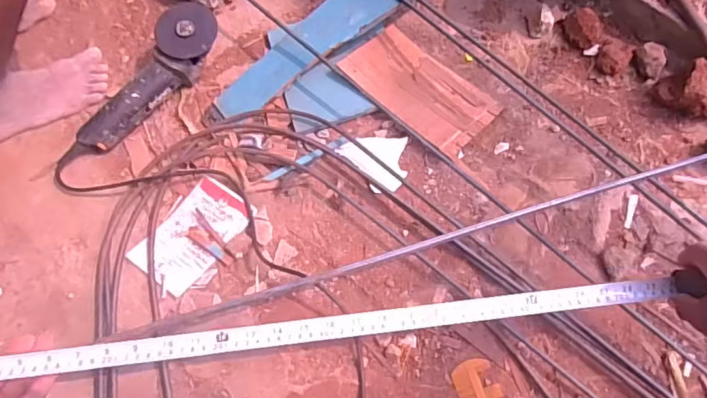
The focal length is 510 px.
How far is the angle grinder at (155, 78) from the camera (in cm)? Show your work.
Edges: (205, 6), (101, 153)
True size ≈ 30.2 cm
Apparent size = √((205 - 101)² + (153 - 6)²) = 180 px
Distance from the camera = focal length · true size / apparent size = 510 · 30.2 / 180 = 85.6 cm
